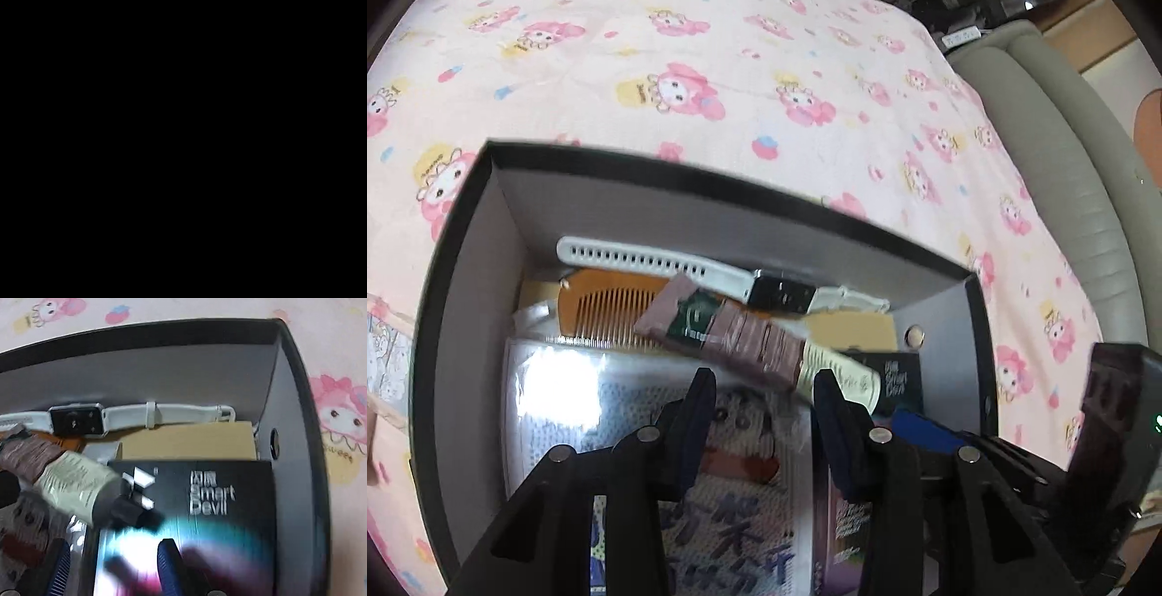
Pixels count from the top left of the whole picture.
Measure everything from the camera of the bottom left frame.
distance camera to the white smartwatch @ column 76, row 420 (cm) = 18
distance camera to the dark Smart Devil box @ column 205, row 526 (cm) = 15
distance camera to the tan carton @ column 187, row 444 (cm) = 19
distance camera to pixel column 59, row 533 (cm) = 15
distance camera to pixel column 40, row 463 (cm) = 14
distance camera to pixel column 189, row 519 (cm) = 15
